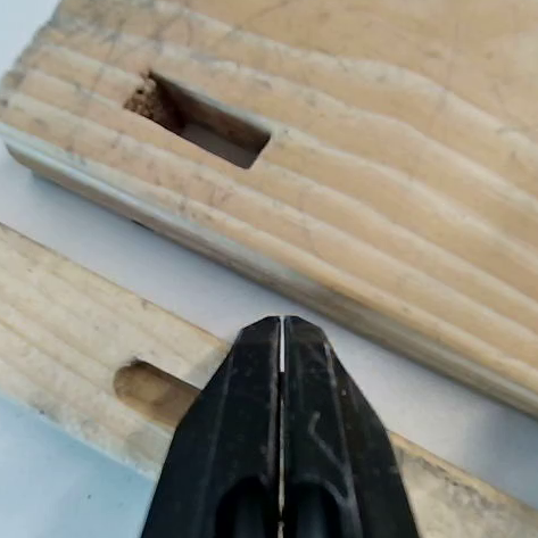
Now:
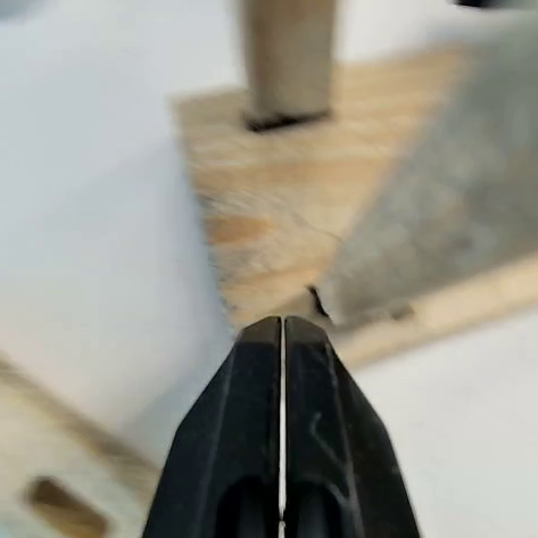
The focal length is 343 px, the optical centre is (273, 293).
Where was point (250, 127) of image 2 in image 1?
out of view
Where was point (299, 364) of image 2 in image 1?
on the gripper
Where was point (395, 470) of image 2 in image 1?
on the gripper
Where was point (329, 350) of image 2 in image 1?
on the gripper
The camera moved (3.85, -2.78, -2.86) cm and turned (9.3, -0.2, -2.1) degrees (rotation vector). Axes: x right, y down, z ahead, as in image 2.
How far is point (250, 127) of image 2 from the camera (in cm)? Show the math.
In image 1: out of view, so can't triangulate
Depth by eye: about 14.1 cm
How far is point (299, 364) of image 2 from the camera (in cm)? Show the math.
In image 1: it moves with the camera, so can't triangulate
Depth by eye: about 7.0 cm
